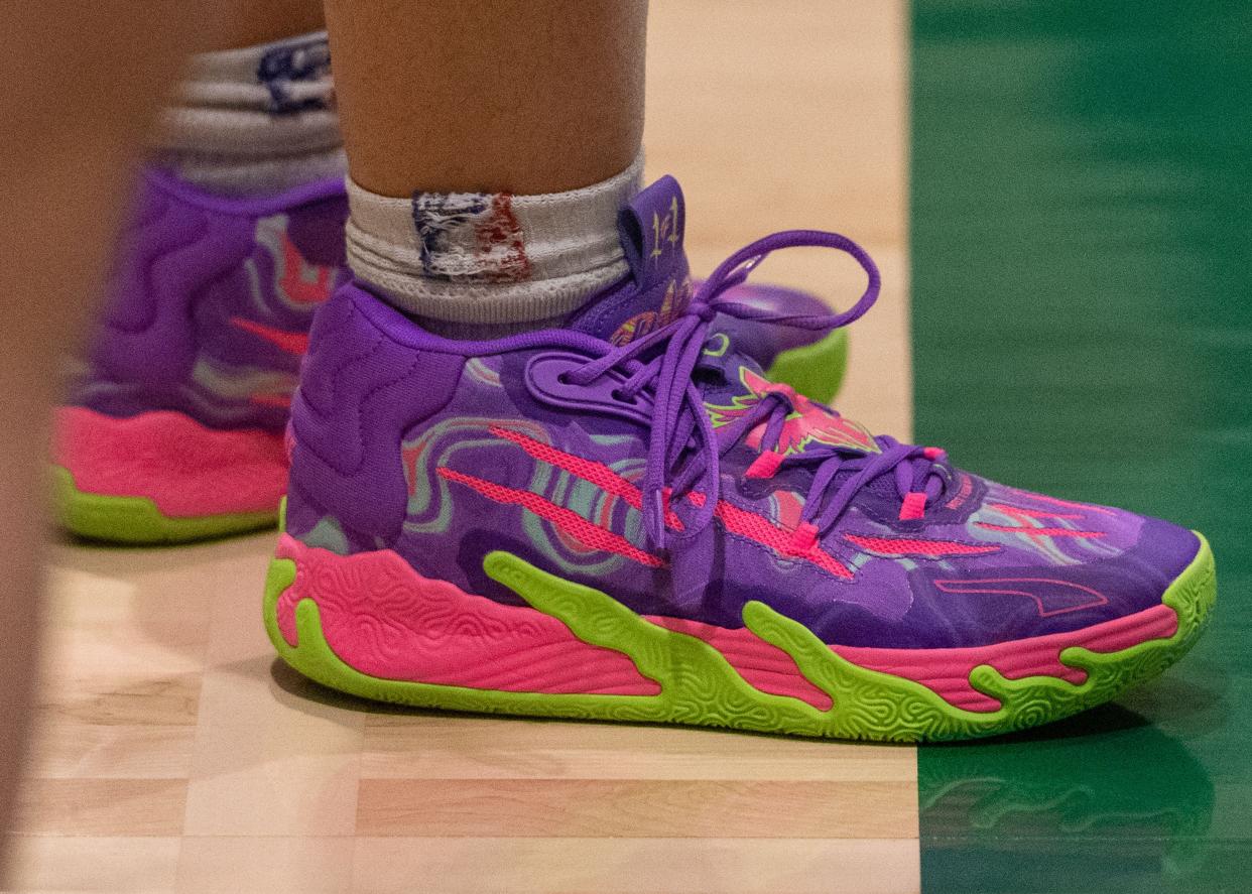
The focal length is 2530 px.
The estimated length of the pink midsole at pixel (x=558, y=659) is 30.5 cm.
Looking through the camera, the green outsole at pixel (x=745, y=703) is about 85.2 cm away.
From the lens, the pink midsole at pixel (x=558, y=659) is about 86.0 cm away.
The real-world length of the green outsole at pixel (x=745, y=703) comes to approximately 29.5 cm.
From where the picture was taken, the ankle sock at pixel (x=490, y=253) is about 83.3 cm away.
